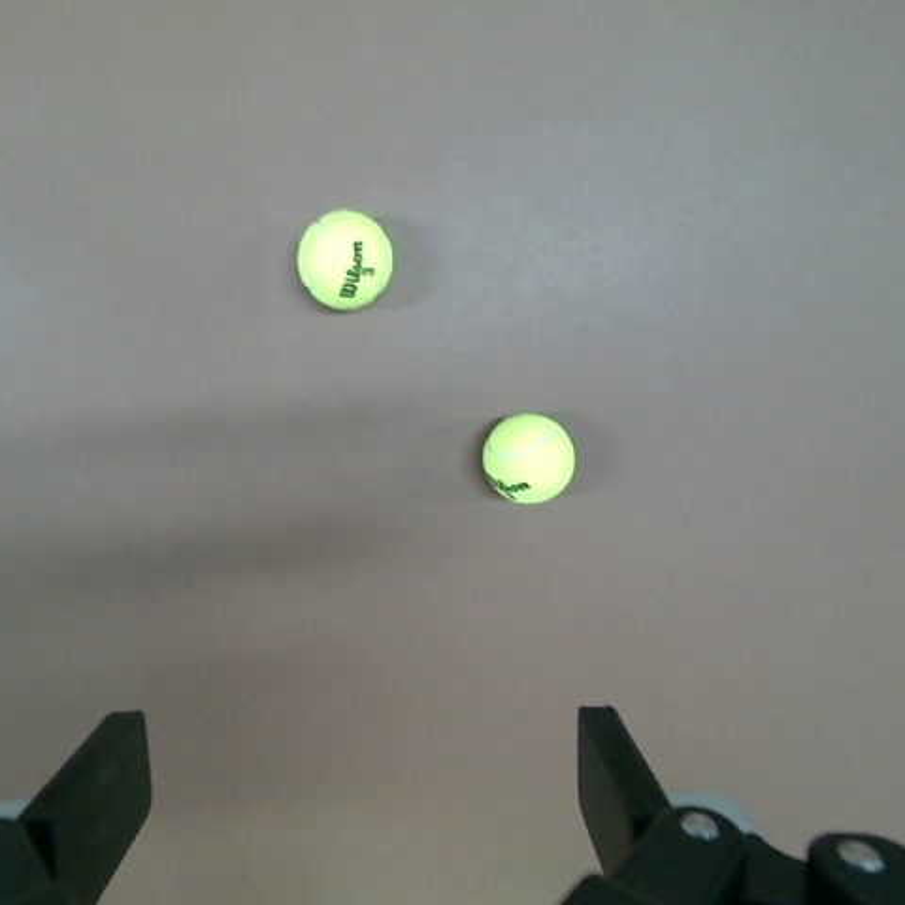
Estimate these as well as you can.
Question: how much further forward from the jaw tips to the tennis ball at (345, 263)
Answer: 359 mm

Question: Which way to the tennis ball at (345, 263) from the tool tip, left or right?
Answer: Left

